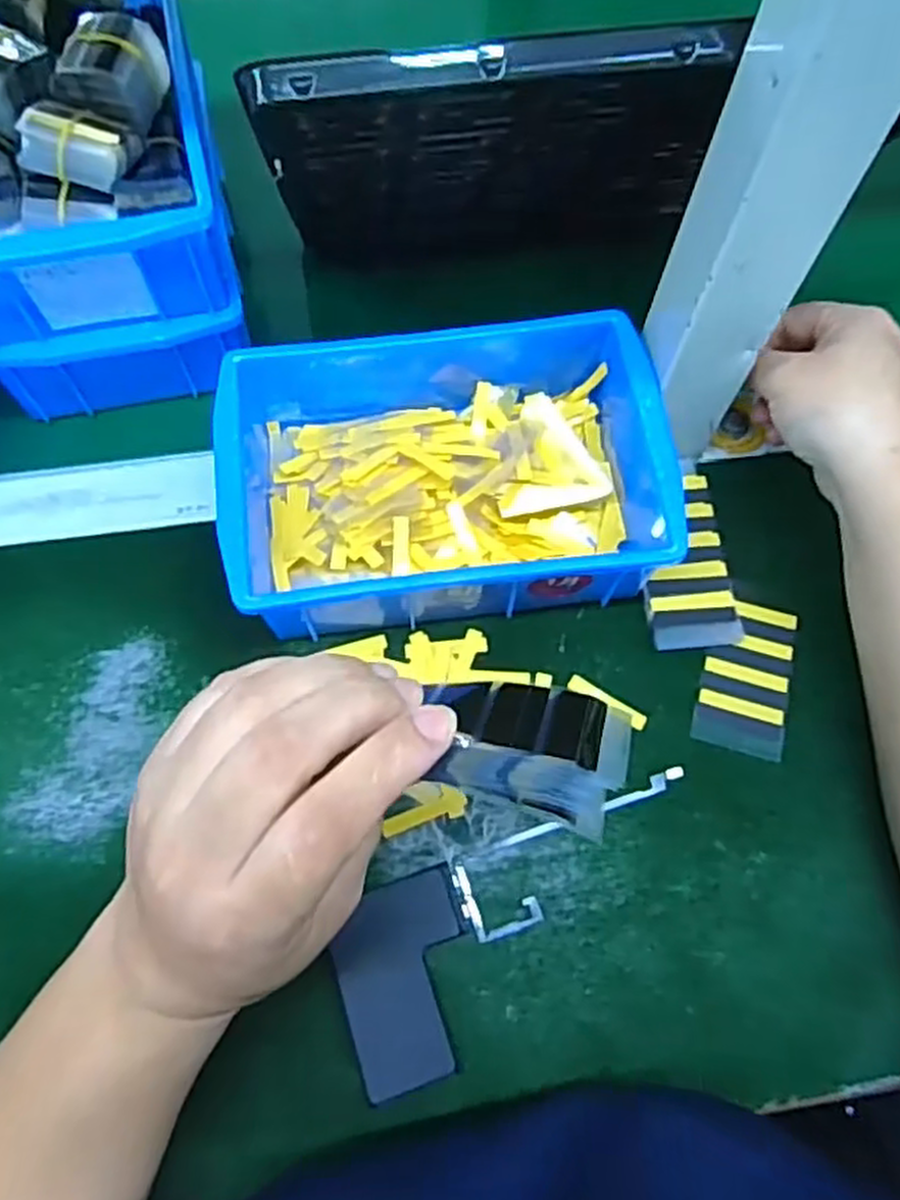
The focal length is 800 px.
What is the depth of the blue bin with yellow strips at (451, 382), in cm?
39.4
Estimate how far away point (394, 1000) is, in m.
0.332
